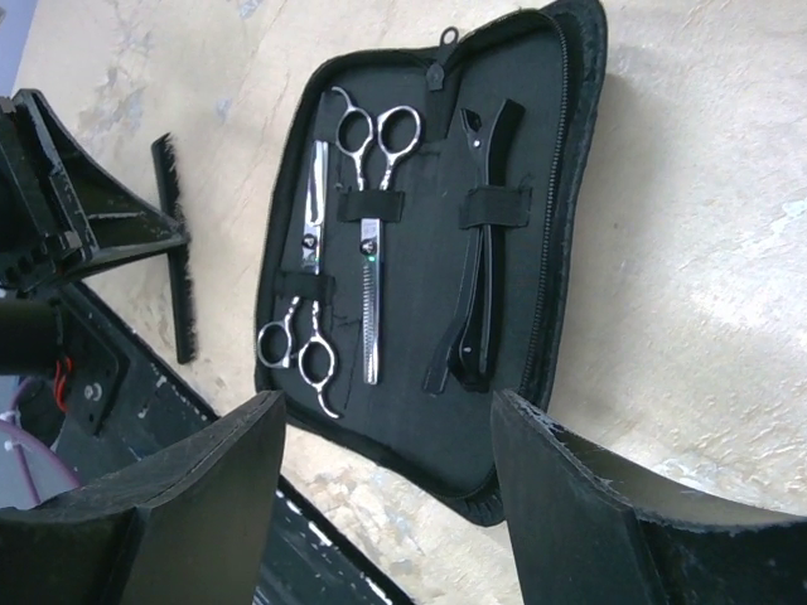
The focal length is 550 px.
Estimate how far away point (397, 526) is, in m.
0.28
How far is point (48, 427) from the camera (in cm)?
46.4
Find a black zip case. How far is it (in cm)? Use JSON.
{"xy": [473, 211], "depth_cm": 23.3}
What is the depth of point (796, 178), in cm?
19.9
